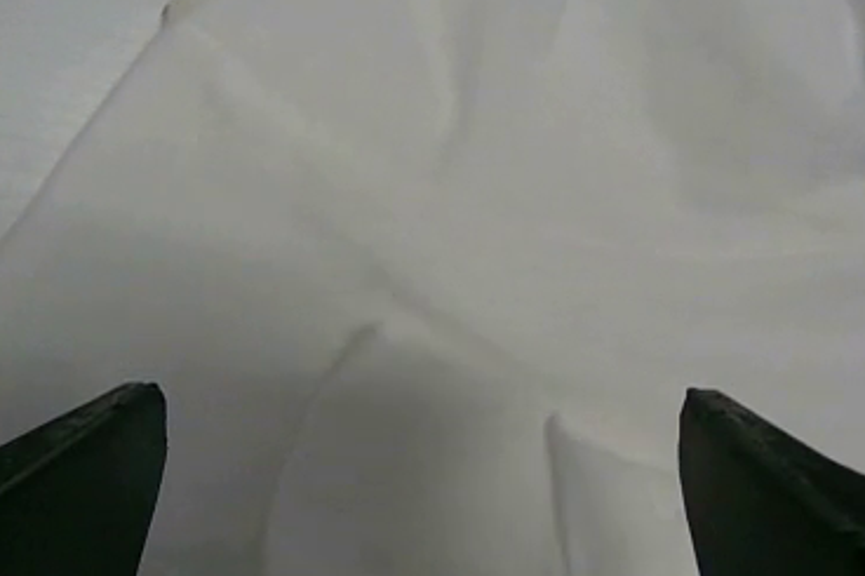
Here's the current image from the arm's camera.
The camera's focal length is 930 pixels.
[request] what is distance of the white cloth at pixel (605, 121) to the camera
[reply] The camera's distance to the white cloth at pixel (605, 121) comes out to 23.4 centimeters.
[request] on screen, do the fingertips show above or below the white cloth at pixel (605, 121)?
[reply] The fingertips appear below the white cloth at pixel (605, 121) in the photo.
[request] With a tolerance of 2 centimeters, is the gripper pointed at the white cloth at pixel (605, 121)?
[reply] No.
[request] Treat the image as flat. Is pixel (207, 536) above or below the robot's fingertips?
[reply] In the image, pixel (207, 536) is below the robot's fingertips.
